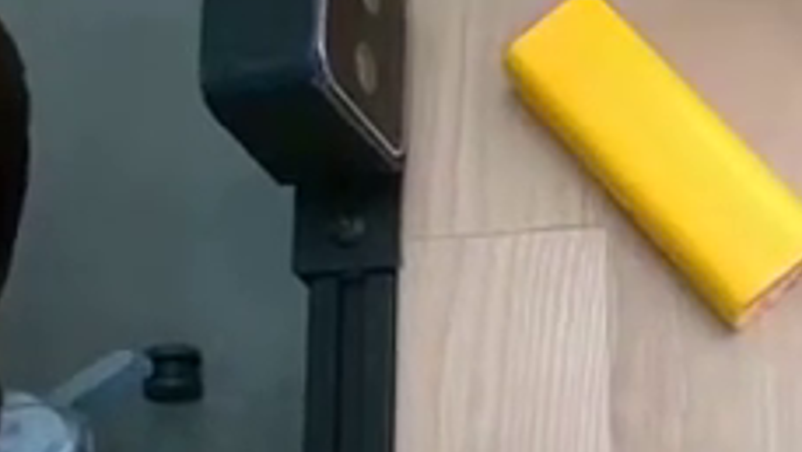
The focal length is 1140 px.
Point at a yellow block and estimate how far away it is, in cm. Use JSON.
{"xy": [719, 211], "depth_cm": 21.6}
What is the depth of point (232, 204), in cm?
111.5
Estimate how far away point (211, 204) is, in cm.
112.1
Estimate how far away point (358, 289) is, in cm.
24.4
